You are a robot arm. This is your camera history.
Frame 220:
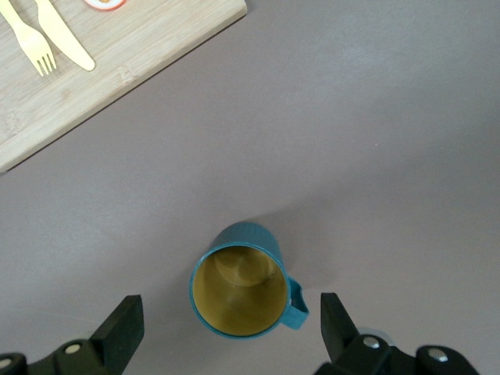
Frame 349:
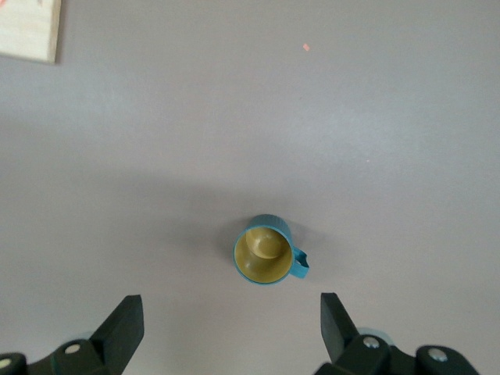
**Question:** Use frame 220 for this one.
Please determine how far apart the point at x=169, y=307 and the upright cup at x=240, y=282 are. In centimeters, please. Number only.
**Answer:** 8.9

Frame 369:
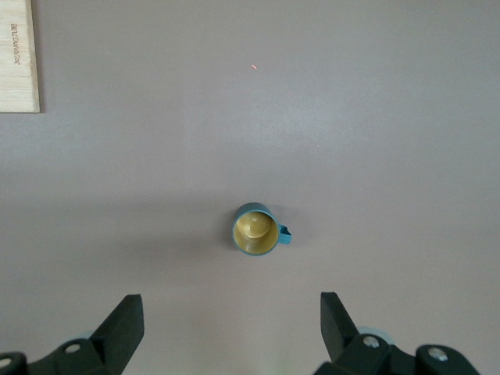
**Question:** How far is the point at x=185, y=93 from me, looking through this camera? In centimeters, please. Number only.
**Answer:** 57.8

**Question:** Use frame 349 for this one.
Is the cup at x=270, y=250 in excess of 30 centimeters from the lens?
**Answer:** yes

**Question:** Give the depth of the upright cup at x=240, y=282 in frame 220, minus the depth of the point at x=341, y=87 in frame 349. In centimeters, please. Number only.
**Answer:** -11.8

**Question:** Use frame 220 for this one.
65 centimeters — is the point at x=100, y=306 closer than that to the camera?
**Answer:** yes

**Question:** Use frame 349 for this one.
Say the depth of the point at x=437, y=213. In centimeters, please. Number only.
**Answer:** 45.0

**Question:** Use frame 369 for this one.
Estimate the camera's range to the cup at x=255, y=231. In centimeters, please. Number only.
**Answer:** 59.6

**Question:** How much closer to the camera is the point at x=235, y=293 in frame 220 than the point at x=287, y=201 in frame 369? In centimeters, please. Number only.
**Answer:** 28.9

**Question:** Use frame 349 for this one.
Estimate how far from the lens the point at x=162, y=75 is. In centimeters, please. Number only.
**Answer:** 48.8

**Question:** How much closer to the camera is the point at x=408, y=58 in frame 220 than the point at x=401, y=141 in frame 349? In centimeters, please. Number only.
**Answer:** 13.8

